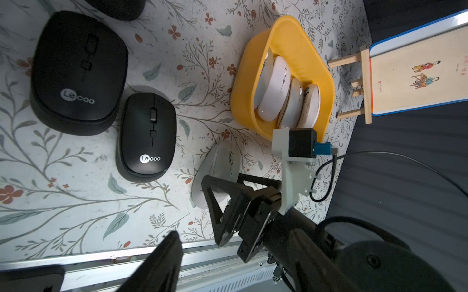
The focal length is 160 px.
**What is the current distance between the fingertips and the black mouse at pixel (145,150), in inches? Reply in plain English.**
The black mouse at pixel (145,150) sits 5.1 inches from the gripper's fingertips.

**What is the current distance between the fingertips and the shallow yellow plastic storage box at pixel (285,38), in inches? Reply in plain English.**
The shallow yellow plastic storage box at pixel (285,38) sits 11.0 inches from the gripper's fingertips.

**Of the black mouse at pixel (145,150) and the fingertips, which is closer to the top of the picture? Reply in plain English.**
The black mouse at pixel (145,150) is nearer the top of the picture than the fingertips.

